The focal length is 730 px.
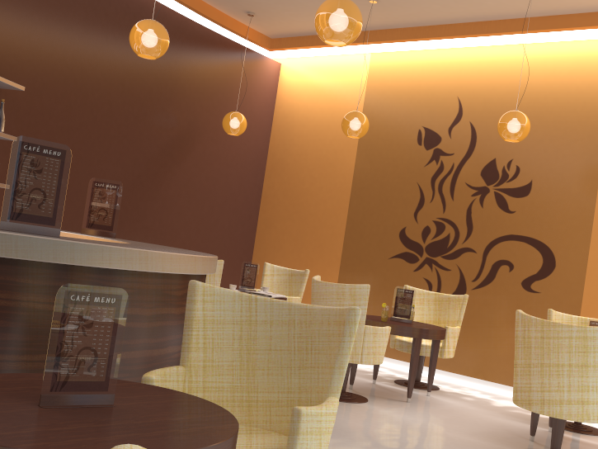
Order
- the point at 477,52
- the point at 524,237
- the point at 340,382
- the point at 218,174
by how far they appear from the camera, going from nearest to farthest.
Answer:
the point at 340,382 → the point at 524,237 → the point at 477,52 → the point at 218,174

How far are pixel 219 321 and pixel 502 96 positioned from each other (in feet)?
20.1

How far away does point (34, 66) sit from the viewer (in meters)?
7.00

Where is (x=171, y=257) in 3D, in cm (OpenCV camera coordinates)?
(-62, 16, 356)

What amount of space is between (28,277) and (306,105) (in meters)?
7.31

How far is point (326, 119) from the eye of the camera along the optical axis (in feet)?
32.1

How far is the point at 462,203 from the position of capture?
837cm

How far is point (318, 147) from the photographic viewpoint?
979 centimetres

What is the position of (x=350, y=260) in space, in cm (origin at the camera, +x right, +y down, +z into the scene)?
(65, 46, 925)

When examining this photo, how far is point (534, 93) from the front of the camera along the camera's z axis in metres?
7.99

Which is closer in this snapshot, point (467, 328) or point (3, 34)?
point (3, 34)

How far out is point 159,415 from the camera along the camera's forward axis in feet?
6.76

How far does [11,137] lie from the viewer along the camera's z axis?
6450 millimetres

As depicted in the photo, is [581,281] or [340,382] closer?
[340,382]

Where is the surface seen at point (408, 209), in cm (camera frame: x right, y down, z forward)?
(133, -18, 881)

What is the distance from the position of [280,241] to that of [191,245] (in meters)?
1.28

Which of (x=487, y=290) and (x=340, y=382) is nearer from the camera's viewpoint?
(x=340, y=382)

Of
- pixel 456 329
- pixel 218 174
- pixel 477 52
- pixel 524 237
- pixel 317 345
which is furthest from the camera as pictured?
pixel 218 174

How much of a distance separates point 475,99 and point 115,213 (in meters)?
4.76

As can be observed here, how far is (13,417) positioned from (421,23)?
24.4 feet

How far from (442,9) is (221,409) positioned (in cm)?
656

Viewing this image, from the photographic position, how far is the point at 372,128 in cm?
929

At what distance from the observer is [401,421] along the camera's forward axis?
5.67 metres
